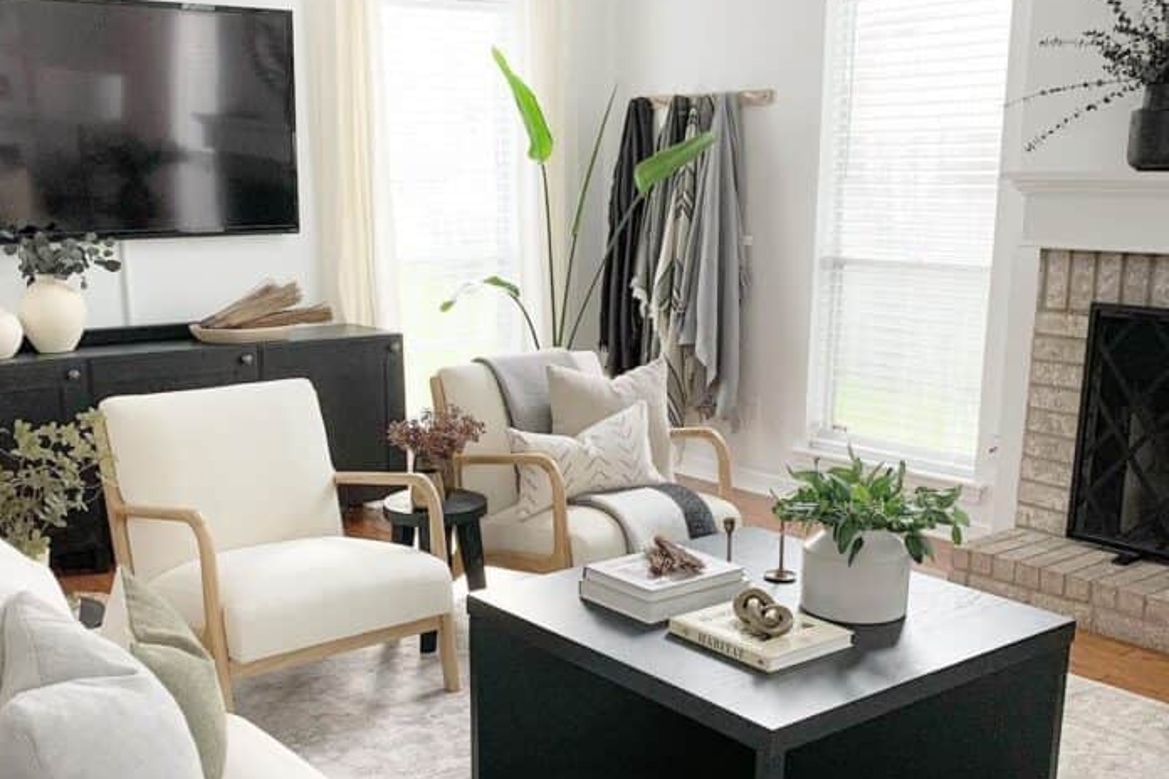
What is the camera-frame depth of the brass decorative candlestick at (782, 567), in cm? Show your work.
Edges: (781, 521), (781, 586)
True span across the line of sight ≈ 14.7 cm
Apparent span = 586 − 521 = 65 px
Focal length ≈ 1360 px
Distance = focal length × true span ÷ apparent span = 1360 × 14.7 ÷ 65 = 307.6 cm
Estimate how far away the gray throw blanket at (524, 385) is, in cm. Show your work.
Edges: (474, 361), (575, 361)
True span across the line of sight ≈ 31.2 cm
Apparent span = 575 − 474 = 101 px
Distance = focal length × true span ÷ apparent span = 1360 × 31.2 ÷ 101 = 420.1 cm
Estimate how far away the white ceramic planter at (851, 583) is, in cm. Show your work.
Edges: (801, 578), (910, 578)
True span across the line of sight ≈ 22.1 cm
Apparent span = 910 − 801 = 109 px
Distance = focal length × true span ÷ apparent span = 1360 × 22.1 ÷ 109 = 275.7 cm
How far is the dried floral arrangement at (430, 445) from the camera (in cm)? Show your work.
Edges: (390, 425), (461, 460)
True span across the line of sight ≈ 22.1 cm
Apparent span = √((461 − 390)² + (460 − 425)²) = 79 px
Distance = focal length × true span ÷ apparent span = 1360 × 22.1 ÷ 79 = 380.5 cm
